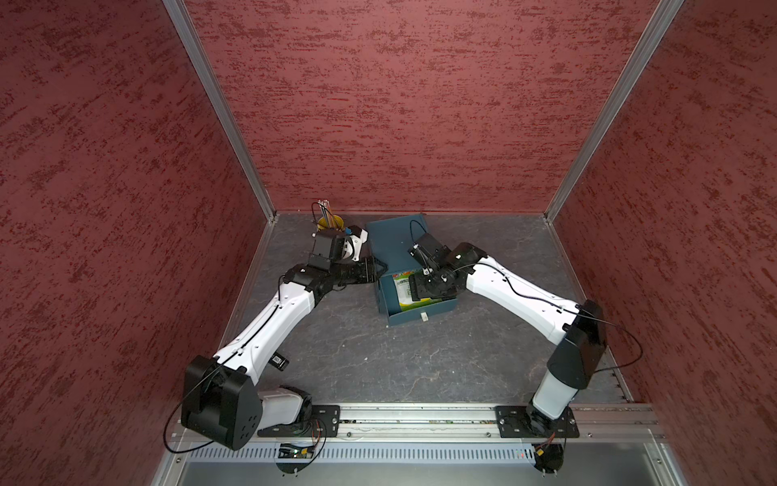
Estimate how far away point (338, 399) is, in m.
0.791
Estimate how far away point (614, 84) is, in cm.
86.7
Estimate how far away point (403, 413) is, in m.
0.774
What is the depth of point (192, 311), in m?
0.800
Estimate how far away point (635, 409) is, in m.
0.790
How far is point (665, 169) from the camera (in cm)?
74.0
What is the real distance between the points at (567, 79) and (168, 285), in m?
1.217
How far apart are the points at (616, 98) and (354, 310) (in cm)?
103.1
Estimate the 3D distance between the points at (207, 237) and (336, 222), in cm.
40.7
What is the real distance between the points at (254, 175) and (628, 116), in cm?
124.4
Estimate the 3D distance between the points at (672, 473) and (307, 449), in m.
0.885
